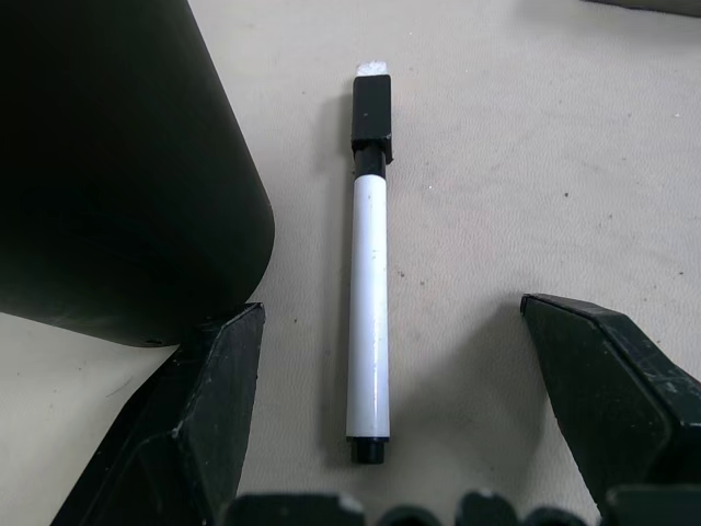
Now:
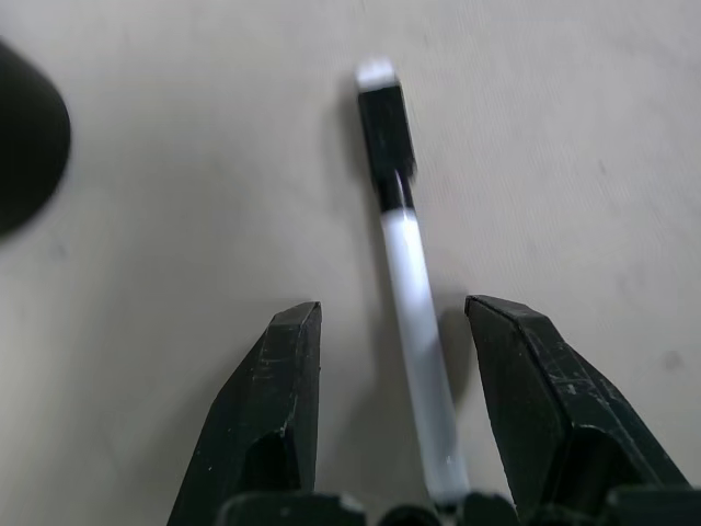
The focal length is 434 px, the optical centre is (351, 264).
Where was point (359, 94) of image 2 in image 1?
moved
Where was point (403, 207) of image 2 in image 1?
moved
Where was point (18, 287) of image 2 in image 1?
hidden
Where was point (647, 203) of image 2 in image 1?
out of view
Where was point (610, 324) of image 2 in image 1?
out of view
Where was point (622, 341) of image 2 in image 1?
out of view
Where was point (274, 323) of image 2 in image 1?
on the gripper
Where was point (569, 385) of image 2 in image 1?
on the gripper
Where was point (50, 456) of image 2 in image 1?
out of view
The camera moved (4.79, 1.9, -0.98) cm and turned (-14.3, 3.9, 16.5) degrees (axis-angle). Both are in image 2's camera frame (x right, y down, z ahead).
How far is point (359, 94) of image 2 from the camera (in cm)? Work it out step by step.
In image 1: it moved, so can't triangulate
Estimated depth ≈ 10.6 cm
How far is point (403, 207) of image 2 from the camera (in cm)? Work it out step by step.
In image 1: it moved, so can't triangulate
Estimated depth ≈ 10.2 cm
